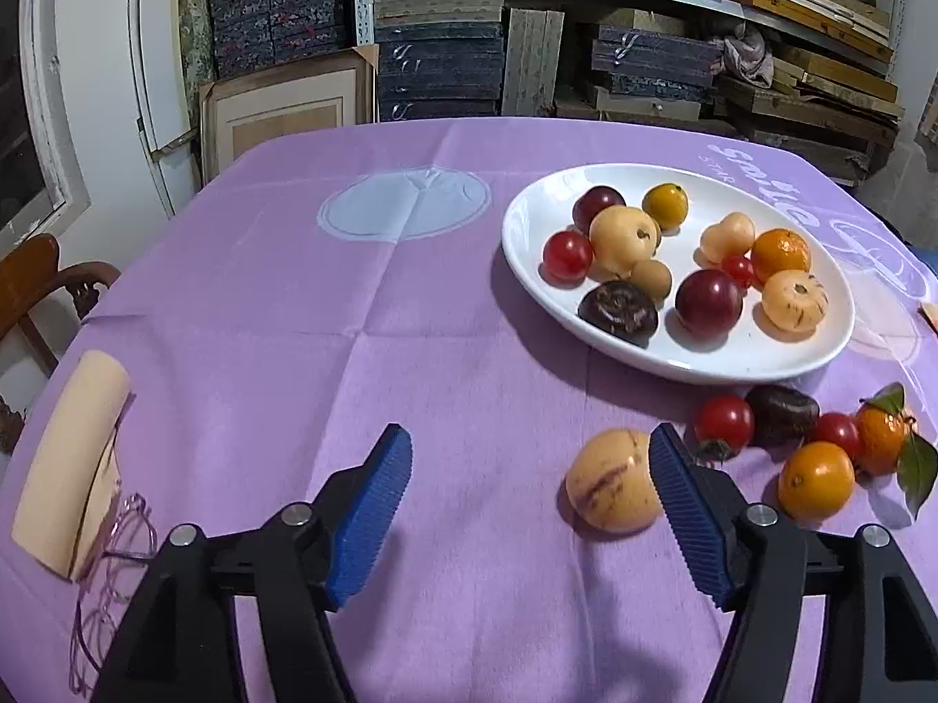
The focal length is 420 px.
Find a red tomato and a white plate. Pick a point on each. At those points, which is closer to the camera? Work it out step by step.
Red tomato: pixel (569, 253), depth ≈ 25.8 cm
White plate: pixel (749, 356), depth ≈ 23.2 cm
Comparison: 23.2 < 25.8
Closer to the camera: white plate
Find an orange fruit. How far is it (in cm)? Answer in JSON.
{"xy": [818, 474], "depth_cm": 14.7}
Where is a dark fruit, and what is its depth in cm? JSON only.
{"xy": [707, 300], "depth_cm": 22.0}
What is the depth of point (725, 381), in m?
0.18
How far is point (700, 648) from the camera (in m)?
0.12
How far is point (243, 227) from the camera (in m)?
0.34
